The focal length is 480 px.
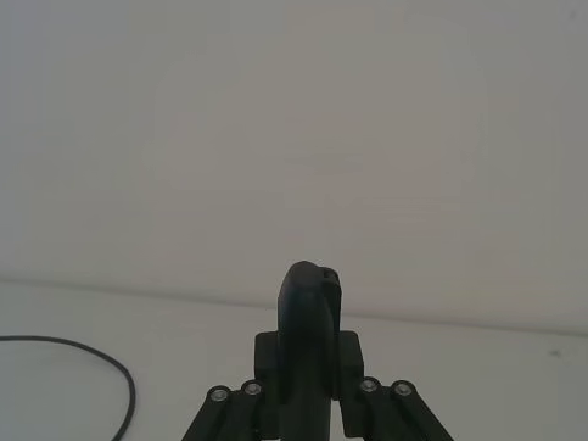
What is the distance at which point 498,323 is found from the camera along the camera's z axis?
48.0cm

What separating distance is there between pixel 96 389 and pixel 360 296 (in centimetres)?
26.2

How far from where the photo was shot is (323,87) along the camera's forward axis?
411mm

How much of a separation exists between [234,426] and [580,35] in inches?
15.04

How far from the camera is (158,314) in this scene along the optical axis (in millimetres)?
483

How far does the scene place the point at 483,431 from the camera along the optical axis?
1.133ft

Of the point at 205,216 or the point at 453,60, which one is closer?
the point at 453,60

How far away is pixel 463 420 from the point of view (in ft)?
1.17

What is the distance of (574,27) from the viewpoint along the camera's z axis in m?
0.37

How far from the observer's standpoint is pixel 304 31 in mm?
395

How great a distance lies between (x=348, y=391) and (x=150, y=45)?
37.0 cm

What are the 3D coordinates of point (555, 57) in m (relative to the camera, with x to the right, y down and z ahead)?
(0.199, -0.123, 0.376)

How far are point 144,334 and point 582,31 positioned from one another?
1.460ft

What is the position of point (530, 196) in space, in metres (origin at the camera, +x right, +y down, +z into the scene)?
(0.205, -0.020, 0.421)

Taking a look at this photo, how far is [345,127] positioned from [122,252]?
277 millimetres

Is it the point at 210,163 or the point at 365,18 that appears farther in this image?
the point at 210,163

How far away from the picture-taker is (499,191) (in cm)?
42.4

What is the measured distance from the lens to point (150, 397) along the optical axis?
0.38m

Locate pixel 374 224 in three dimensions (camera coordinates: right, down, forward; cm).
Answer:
(7.6, 0.5, 45.8)

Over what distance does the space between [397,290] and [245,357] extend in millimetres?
167

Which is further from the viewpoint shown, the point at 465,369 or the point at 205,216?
the point at 205,216
